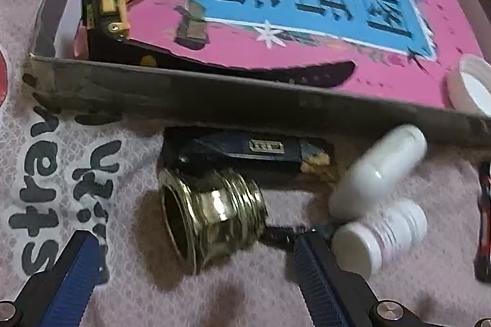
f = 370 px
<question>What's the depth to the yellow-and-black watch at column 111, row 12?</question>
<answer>139 mm</answer>
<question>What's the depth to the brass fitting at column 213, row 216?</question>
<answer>130 mm</answer>
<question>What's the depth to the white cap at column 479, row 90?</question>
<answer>190 mm</answer>
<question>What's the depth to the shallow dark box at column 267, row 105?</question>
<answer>158 mm</answer>
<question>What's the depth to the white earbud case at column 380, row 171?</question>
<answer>148 mm</answer>
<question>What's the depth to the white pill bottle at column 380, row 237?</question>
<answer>141 mm</answer>
